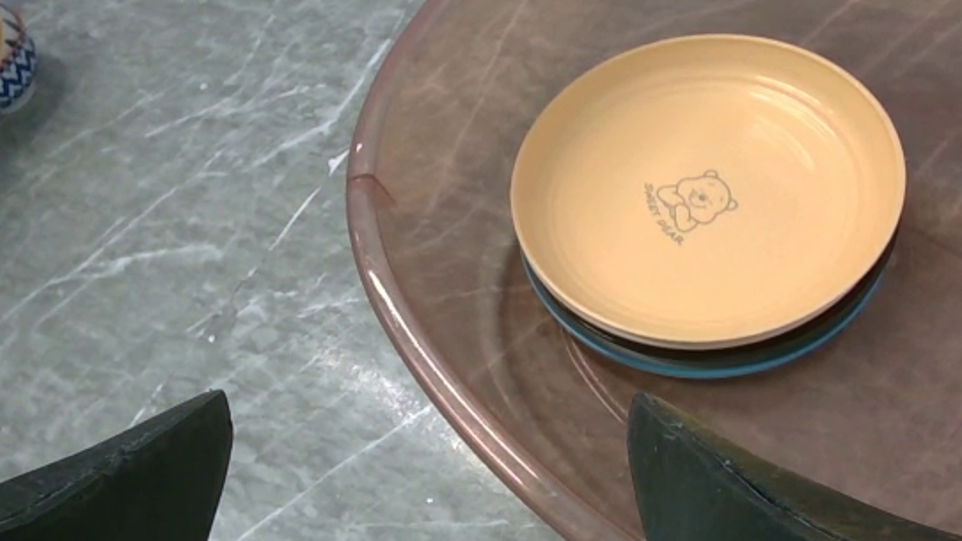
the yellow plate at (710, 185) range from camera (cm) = 39.3
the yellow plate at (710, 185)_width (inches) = 7.8
